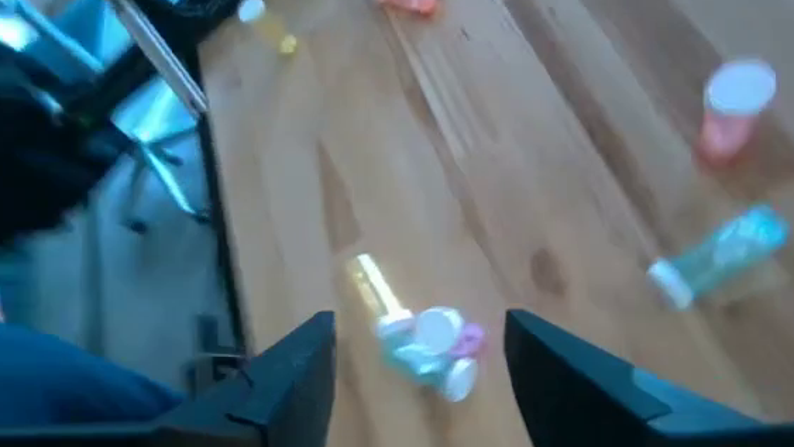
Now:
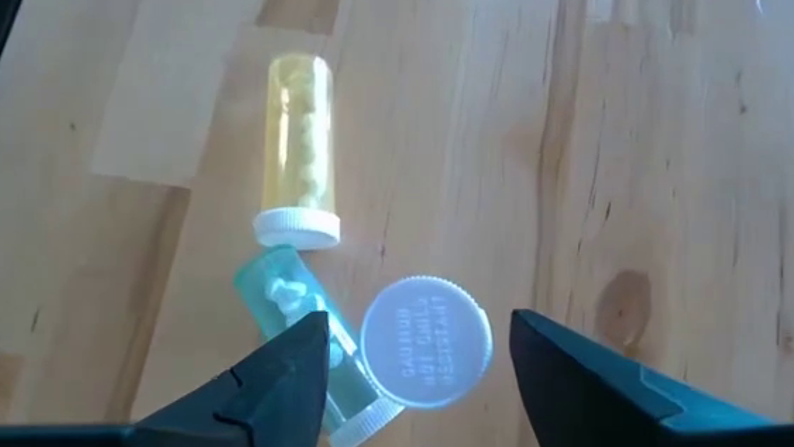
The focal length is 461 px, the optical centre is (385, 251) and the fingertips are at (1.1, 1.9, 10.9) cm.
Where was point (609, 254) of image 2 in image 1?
[524, 252]
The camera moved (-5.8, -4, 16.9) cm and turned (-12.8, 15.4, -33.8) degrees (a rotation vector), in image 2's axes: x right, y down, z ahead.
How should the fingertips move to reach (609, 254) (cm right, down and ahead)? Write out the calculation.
In image 1: (524, 252)
Lens distortion: small
Corrected for the turn = (524, 252) rotated by (12.8, -15.4, 33.8) degrees = (409, 195)
Parallax in x = 409 - 609 = -200 px
Pixels from centre = 409 - 385 = 24 px
Depth = (focal length * move right - pixels from centre * move ahead) / parallax = (461 * (-5.8) - 24 * 16.9) / (-200) = (-2673.8 - 405.6) / (-200) = -3079.4 / (-200) = 15.4 cm
Right of the camera = (x - centre x) * depth / focal length = (609 - 385) * 15.4 / 461 = 7.5 cm
Down from the camera = (y - centre y) * depth / focal length = (254 - 251) * 15.4 / 461 = 0.1 cm
Offset = (right, down, depth) - fingertips = (7.5, 0.1, 15.4) - (1.1, 1.9, 10.9) = (6.4, -1.8, 4.5) cm
Between the fingers? no
